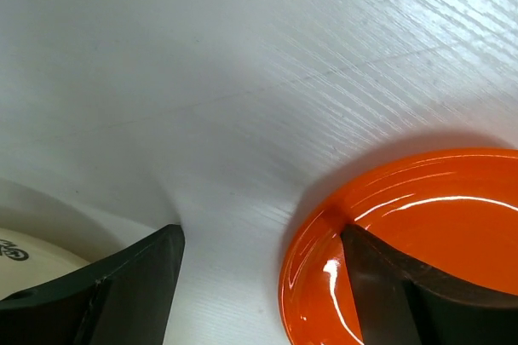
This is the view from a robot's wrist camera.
<question>Would the tool's pointing direction hit within 40mm of the orange plate @ (x=463, y=210)? (Y/N)</question>
<answer>N</answer>
